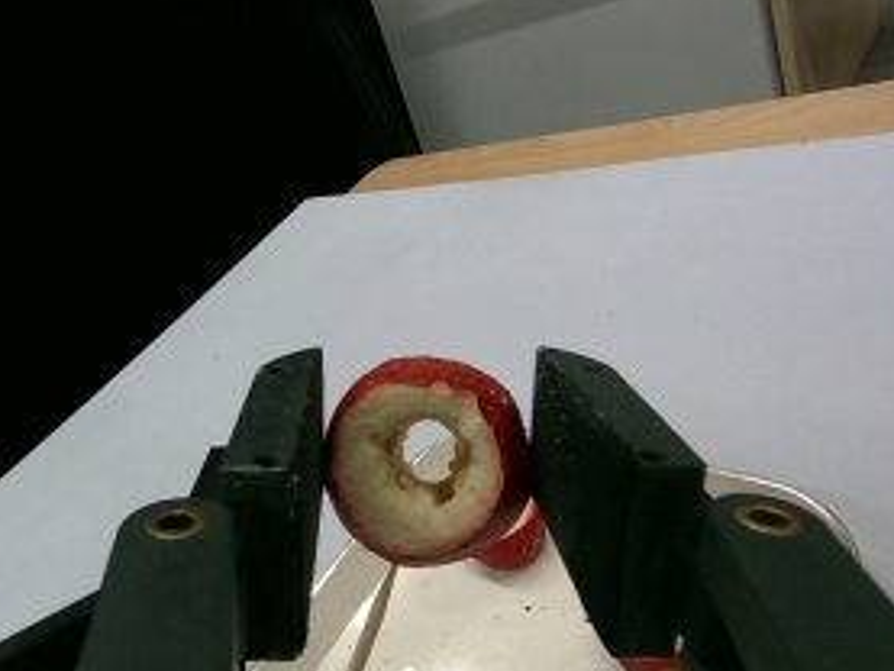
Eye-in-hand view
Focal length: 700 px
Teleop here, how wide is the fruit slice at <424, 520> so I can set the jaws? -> roughly 0.024 m
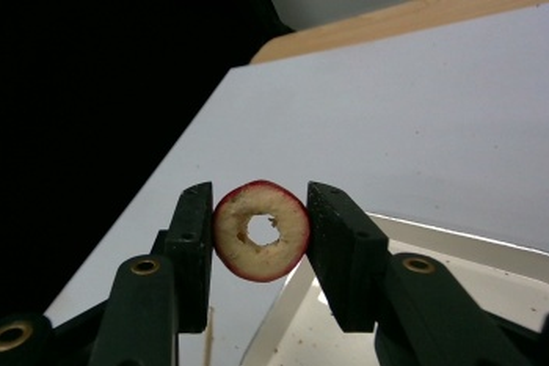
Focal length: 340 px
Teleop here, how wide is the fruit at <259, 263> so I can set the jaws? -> roughly 0.023 m
